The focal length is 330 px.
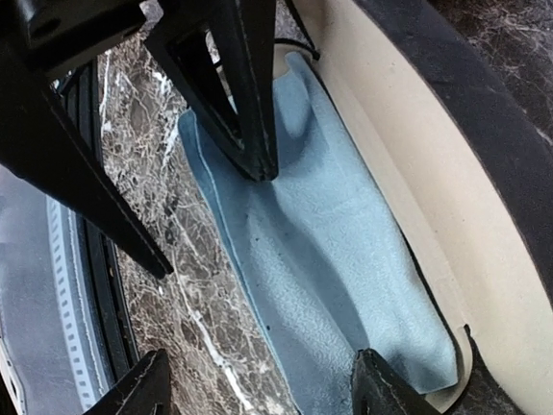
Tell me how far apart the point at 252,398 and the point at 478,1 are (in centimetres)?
20.0

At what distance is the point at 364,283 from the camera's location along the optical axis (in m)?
0.111

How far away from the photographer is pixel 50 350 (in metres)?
0.276

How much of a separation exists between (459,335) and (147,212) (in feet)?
0.579

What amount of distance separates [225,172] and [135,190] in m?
0.106

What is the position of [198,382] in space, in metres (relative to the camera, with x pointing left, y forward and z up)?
(0.041, 0.158, -0.095)

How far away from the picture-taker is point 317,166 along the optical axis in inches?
4.80

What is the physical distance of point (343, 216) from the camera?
0.117m

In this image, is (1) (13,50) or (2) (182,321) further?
(2) (182,321)

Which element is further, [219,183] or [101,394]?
[101,394]

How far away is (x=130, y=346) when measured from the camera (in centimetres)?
19.5

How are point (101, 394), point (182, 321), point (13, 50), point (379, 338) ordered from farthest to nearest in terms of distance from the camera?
1. point (101, 394)
2. point (182, 321)
3. point (379, 338)
4. point (13, 50)

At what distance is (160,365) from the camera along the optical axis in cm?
8.7

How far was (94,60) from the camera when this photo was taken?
276 millimetres

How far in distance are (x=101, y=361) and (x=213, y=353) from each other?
0.421 feet

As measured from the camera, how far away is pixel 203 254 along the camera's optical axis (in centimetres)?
16.3

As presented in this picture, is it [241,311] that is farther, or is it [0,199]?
[0,199]

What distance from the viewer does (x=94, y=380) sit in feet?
0.707

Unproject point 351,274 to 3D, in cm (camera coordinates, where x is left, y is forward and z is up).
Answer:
(-2.7, 11.3, -2.4)

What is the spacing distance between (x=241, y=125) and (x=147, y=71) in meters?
0.154

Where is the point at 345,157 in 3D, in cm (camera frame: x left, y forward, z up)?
(-2.5, 11.6, 1.8)

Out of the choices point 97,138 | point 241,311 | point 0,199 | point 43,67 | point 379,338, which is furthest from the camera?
point 0,199

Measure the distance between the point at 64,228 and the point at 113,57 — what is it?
0.163 m
